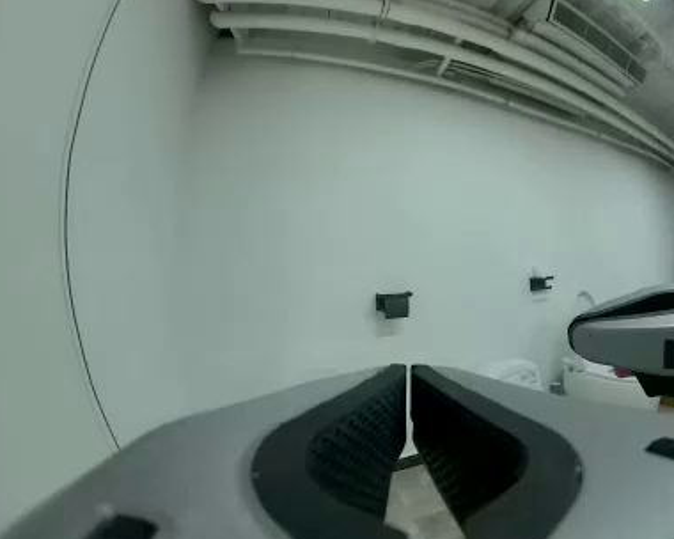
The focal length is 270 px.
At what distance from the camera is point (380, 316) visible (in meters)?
1.440

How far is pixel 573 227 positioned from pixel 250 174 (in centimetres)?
240.7

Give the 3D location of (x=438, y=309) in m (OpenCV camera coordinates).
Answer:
(0.580, 0.243, 1.476)

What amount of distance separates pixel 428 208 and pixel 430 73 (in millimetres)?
970

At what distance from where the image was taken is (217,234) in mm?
1366

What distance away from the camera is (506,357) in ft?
4.972

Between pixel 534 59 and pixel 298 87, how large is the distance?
5.017 feet

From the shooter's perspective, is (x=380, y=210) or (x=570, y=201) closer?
(x=380, y=210)

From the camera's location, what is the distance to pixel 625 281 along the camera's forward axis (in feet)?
5.560

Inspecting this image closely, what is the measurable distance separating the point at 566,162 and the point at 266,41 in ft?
8.380

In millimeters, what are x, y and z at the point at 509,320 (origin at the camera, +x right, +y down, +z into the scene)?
(1117, 369, 1528)

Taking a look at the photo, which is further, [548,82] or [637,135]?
[637,135]

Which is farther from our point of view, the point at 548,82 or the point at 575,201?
the point at 575,201

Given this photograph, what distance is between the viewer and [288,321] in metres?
1.390

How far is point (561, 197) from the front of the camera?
63.94 inches

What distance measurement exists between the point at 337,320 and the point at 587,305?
6.717 feet

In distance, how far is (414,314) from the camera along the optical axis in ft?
4.791

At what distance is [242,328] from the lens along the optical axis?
136.6 centimetres

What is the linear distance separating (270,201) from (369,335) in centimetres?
88.2

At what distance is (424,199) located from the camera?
1490mm

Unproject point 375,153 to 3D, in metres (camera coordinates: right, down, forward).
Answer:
(0.205, -0.681, 1.467)
